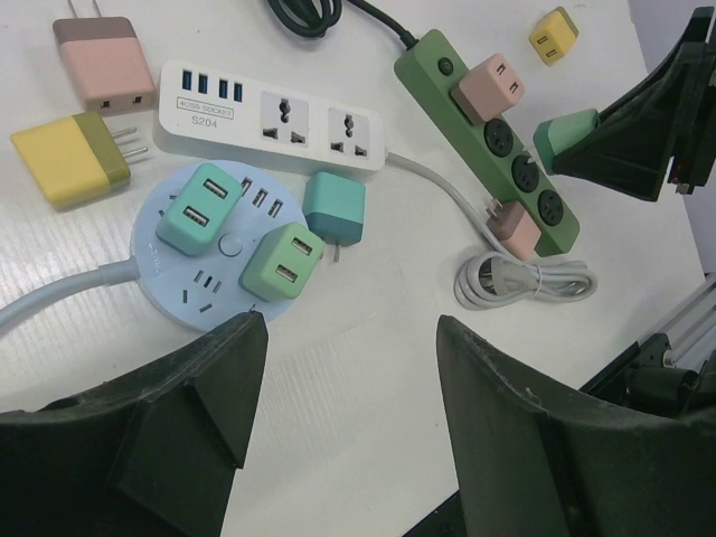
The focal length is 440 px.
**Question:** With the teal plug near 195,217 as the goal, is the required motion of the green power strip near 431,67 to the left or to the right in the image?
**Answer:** left

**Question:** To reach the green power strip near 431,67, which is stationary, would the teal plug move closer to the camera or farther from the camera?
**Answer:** farther

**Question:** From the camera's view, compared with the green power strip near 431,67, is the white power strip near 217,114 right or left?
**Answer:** left

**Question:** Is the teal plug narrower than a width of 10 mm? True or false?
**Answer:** false

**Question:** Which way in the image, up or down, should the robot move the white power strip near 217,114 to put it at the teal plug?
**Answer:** down

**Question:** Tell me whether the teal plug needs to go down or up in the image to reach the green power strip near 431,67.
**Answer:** up

